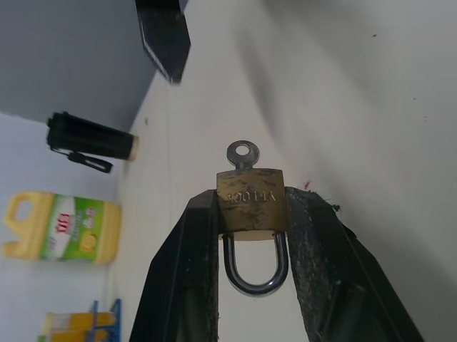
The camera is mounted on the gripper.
The breadth of the brass padlock at (251, 194) is about 2.0 cm.
The longest measurement of the brass padlock at (251, 194) is around 5.6 cm.
